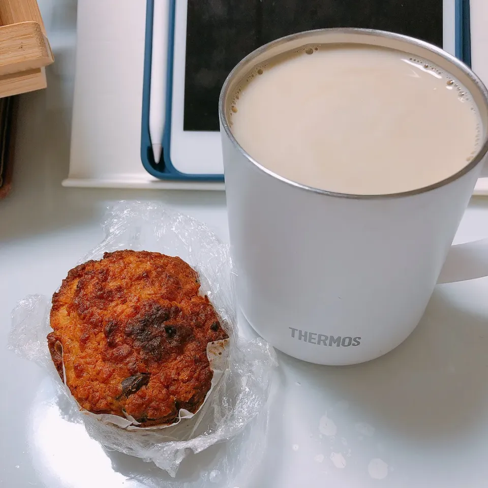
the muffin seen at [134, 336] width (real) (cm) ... 7
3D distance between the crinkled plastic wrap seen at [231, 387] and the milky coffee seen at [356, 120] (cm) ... 12
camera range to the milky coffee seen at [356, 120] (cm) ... 29
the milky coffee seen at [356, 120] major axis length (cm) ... 9
